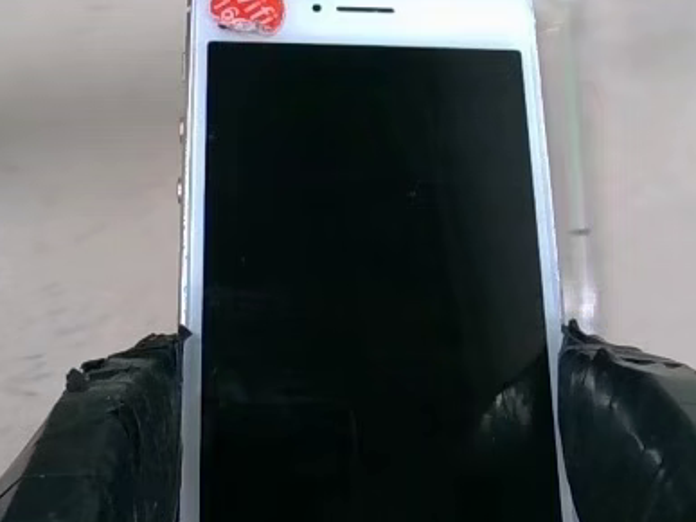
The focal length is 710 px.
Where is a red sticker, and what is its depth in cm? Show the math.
Position in the image: (243, 4)
Edge pixels: (211, 6), (283, 6)
Span in pixels = 283 - 211 = 72 px
Physical span ≈ 1.2 cm
Distance = focal length × physical span / span in pixels = 710 × 1.2 / 72 = 11.8 cm
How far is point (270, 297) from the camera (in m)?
0.102
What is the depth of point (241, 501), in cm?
9.6
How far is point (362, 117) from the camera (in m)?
0.111
